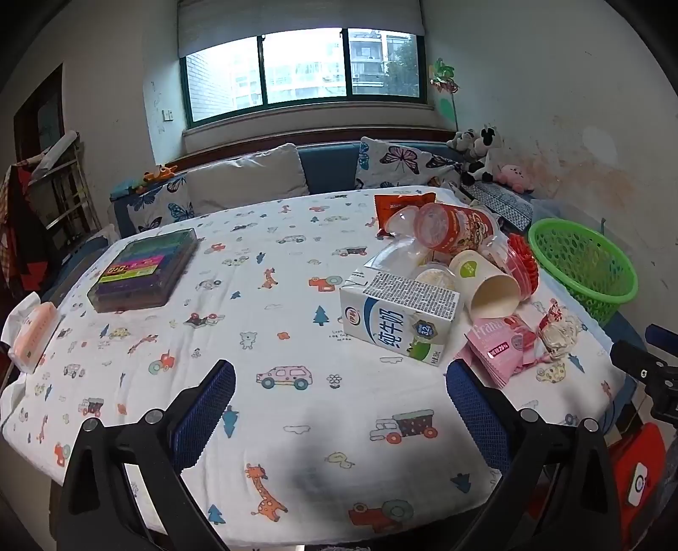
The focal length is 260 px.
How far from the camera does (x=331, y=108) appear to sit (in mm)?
1659

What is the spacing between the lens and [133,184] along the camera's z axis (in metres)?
1.13

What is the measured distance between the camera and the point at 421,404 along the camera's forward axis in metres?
0.20

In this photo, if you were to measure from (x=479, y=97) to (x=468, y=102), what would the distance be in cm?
10.9

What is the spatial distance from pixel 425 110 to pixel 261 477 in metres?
2.41

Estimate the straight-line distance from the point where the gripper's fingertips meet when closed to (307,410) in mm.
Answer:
110

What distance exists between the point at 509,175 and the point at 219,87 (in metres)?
2.19

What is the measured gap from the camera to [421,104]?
1732mm

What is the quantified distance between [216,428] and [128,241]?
68.6cm

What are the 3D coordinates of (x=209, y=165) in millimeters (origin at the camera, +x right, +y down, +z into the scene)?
(-648, -620, 1098)

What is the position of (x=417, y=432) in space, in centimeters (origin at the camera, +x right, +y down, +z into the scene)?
(6.5, 11.8, 18.4)

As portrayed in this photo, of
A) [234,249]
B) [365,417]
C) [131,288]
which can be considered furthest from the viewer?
[234,249]

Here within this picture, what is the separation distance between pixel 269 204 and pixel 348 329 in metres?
0.49

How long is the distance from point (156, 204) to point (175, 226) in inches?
30.69

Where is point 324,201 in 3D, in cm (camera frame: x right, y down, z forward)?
(-3.3, -21.1, 61.6)

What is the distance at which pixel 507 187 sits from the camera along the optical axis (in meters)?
1.09

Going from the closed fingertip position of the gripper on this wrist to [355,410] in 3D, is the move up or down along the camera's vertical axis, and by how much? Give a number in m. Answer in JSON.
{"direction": "down", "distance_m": 0.070}

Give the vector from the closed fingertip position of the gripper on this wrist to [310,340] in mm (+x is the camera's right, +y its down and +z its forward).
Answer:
(-29, 21, 143)

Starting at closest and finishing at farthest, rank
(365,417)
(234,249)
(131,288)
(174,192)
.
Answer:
(365,417) < (131,288) < (234,249) < (174,192)

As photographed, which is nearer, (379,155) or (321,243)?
(321,243)

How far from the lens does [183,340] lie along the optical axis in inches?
10.99

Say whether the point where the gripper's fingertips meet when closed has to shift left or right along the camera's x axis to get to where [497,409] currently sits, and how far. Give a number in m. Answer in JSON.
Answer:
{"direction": "right", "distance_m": 0.054}

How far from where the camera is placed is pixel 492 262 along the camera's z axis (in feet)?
0.91

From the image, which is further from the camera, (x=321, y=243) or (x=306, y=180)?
(x=306, y=180)

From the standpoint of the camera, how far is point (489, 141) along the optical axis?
3.584 ft

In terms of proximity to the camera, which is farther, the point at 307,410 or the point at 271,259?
the point at 271,259

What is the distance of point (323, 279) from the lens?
0.36 meters
